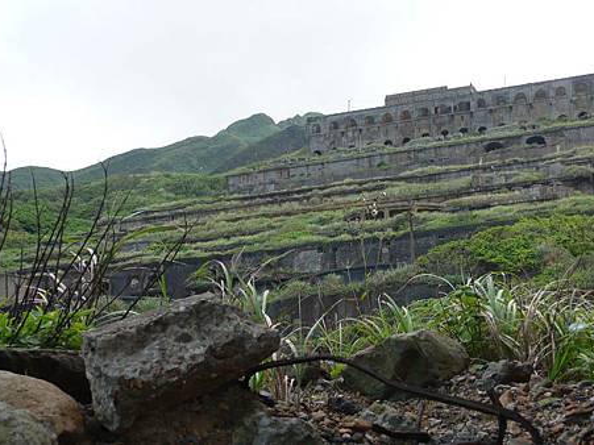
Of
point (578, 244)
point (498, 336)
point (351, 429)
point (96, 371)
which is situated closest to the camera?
point (96, 371)

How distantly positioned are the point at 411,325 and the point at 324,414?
125 centimetres

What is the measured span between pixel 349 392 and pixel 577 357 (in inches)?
42.5

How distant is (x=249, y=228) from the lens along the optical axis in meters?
26.0

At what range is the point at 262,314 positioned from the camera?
13.6 feet

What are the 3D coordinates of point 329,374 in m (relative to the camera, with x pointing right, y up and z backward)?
(0.17, -0.78, -4.30)

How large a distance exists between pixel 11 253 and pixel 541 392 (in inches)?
960

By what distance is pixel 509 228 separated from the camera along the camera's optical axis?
18082 millimetres

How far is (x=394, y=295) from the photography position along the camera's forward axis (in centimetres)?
1466

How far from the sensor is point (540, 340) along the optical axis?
4075 millimetres

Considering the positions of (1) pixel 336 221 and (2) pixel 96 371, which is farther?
(1) pixel 336 221

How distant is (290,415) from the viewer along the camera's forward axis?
318 cm

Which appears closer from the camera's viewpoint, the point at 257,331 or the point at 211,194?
the point at 257,331

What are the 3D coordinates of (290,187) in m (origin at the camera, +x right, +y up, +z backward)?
(-0.33, 1.73, -41.56)

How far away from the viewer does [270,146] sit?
69.0 metres

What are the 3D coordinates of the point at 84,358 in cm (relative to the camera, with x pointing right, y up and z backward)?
(-63, -41, -250)

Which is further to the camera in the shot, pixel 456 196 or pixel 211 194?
pixel 211 194

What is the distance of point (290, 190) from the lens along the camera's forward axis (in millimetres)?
38344

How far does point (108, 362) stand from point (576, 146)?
39.4m

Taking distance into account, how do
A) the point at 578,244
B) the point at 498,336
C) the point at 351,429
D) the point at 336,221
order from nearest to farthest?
the point at 351,429
the point at 498,336
the point at 578,244
the point at 336,221

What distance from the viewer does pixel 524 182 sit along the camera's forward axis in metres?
28.1

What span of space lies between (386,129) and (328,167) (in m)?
11.7

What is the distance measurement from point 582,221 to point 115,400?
1704 cm
